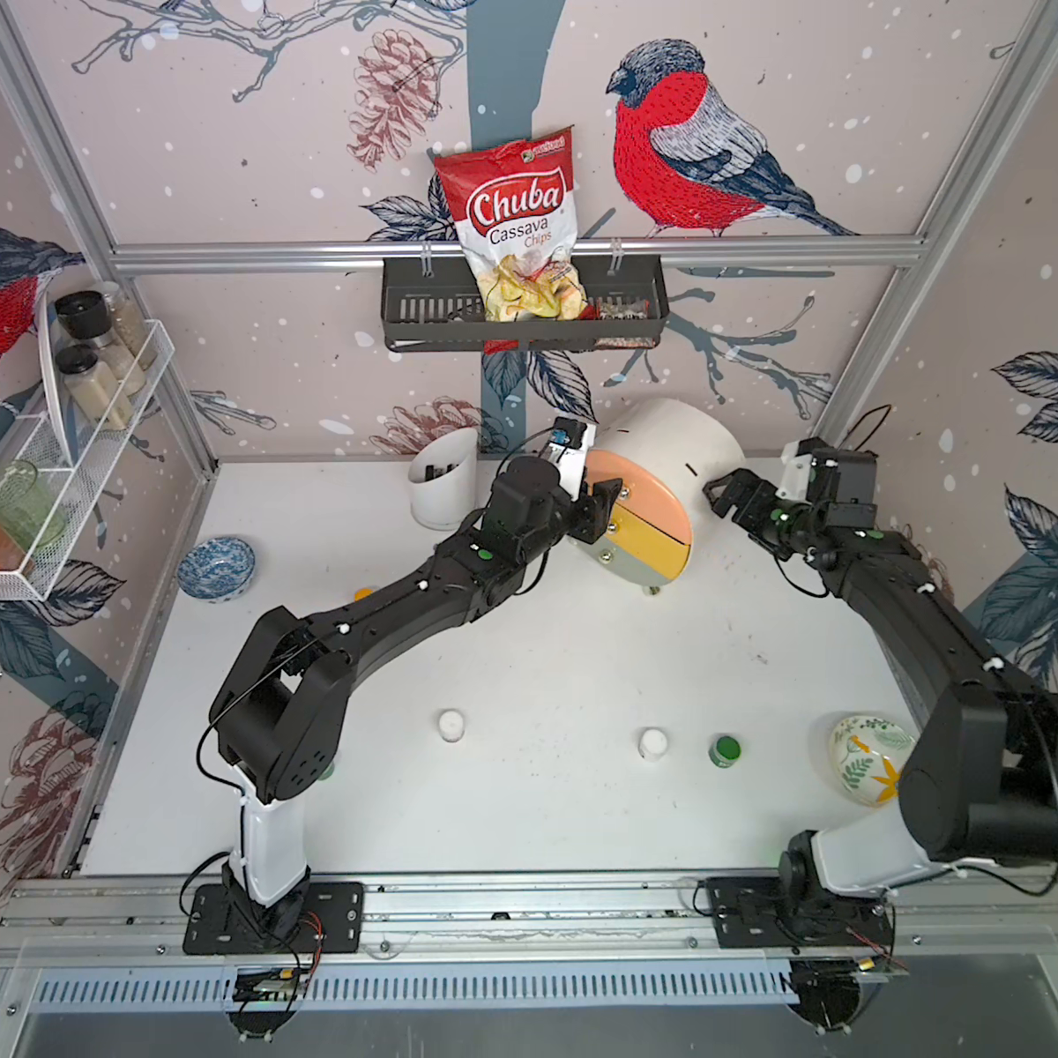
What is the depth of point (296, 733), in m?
0.479
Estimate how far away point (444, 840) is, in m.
0.803
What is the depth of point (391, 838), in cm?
80.5
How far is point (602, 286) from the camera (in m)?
0.934
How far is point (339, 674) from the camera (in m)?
0.473
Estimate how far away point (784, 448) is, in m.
0.835
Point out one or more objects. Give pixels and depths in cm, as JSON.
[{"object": "blue patterned bowl", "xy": [217, 569], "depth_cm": 104.8}, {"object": "green paint can", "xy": [726, 752], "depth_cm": 83.9}]
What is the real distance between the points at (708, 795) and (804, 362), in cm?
76.9
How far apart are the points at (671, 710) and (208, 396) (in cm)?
94.3
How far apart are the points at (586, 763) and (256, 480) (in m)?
0.784
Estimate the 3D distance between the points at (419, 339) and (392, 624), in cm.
50.5
